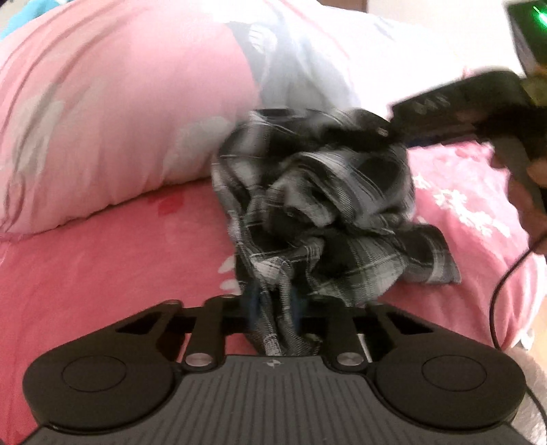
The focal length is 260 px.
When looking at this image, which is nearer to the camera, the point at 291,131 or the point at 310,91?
the point at 291,131

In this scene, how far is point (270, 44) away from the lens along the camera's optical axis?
0.26 metres

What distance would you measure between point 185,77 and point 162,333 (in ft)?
0.80

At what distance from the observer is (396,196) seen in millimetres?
182

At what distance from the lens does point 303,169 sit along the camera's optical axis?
0.568 feet

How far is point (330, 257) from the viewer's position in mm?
154

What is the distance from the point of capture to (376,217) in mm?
174

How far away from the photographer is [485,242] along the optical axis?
0.22m

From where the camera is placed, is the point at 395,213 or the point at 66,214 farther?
the point at 66,214

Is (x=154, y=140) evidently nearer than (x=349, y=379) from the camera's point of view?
No

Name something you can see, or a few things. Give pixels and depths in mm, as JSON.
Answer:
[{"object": "crumpled plaid shirt", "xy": [325, 212], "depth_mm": 169}, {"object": "red bedspread", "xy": [103, 267], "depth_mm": 196}]

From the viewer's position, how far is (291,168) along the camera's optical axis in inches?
7.22

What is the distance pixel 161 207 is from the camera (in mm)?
271

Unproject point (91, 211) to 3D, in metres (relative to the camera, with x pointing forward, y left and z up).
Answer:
(0.246, 0.213, 0.014)

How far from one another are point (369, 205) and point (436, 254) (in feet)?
0.21

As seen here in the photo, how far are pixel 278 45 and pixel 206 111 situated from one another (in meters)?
0.13

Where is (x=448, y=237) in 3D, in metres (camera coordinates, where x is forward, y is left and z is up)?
(0.225, -0.182, -0.015)

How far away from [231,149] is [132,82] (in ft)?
0.43
